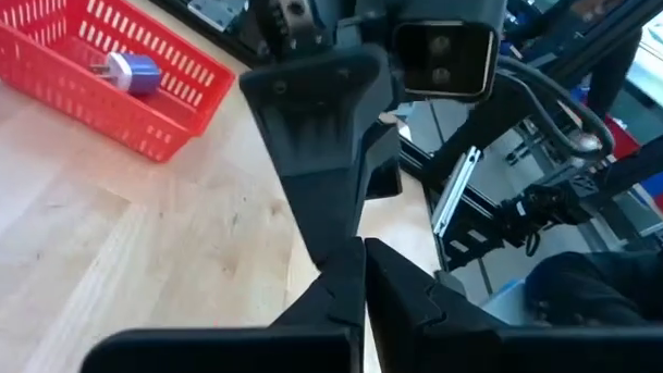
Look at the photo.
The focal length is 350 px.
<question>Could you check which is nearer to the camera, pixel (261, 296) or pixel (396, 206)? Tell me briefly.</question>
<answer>Looks like pixel (261, 296).</answer>
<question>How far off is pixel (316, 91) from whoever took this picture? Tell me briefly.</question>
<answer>Depth: 14.0 centimeters.</answer>
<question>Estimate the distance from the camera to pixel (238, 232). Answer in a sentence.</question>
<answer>The depth is 30.5 centimeters.</answer>
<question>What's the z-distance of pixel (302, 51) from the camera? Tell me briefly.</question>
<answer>Close to 13.8 centimeters.</answer>
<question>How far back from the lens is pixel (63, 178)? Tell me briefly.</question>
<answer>Roughly 23.8 centimeters from the viewpoint.</answer>
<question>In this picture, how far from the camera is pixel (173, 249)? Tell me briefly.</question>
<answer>Somewhere near 25.8 centimeters.</answer>
